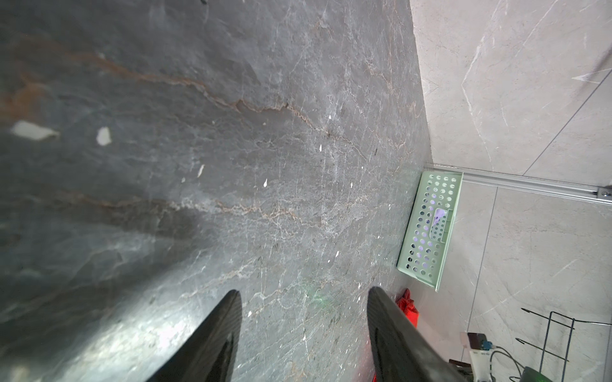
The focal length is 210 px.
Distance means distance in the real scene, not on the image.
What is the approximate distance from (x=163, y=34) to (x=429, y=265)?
53.5 cm

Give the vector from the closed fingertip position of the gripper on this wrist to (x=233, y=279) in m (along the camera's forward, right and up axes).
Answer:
(0.027, -0.040, -0.001)

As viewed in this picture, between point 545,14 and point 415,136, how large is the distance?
206mm

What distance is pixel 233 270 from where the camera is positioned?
120 millimetres

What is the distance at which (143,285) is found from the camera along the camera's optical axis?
0.281ft

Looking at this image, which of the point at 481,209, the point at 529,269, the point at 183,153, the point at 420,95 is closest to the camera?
the point at 183,153

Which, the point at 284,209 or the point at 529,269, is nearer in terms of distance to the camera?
the point at 284,209

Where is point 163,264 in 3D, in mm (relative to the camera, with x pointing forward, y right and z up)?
(90, -60, -32)

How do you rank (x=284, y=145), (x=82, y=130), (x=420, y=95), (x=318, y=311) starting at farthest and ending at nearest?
(x=420, y=95), (x=318, y=311), (x=284, y=145), (x=82, y=130)

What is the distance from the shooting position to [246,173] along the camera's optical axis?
0.377 feet

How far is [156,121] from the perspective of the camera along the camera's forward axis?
7.9cm

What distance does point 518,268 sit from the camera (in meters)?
0.616

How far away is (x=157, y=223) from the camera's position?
0.086 meters

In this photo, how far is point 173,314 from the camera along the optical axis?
0.319 ft

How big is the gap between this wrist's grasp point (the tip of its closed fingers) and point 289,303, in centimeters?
8.7

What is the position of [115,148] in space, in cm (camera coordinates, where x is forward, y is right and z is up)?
(7.1, -6.4, 1.0)

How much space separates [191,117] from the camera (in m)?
0.088

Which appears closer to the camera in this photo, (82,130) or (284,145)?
(82,130)

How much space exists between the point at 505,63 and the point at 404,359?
1.497ft

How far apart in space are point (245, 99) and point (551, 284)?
0.884m

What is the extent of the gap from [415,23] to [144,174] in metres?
0.391

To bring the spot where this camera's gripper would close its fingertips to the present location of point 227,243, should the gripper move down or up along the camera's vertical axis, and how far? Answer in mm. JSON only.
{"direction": "up", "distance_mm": 20}

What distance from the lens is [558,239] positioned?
58.9 cm

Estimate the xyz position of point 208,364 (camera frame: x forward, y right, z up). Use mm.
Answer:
(67, -30, -53)

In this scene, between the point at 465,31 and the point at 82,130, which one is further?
the point at 465,31

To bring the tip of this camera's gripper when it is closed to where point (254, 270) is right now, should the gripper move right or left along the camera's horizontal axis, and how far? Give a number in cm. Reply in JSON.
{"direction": "left", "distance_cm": 3.1}

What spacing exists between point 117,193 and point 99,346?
0.053m
